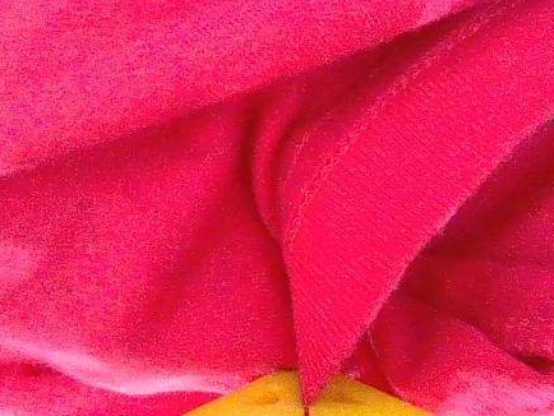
Query: The spot at pixel [128, 267] — depth? Reply in plain English.
Result: Estimated at 92 millimetres.
Query: What depth would a depth sensor at the camera report for the spot at pixel [207, 60]? Reply in plain English.
Result: Somewhere near 78 millimetres.
Query: In this image, is the spot at pixel [135, 361] over 46 millimetres away from the camera? Answer yes or no.
Result: yes
Query: Find the depth of the spot at pixel [361, 32]. Reply in plain English.
Result: It's about 77 millimetres away.
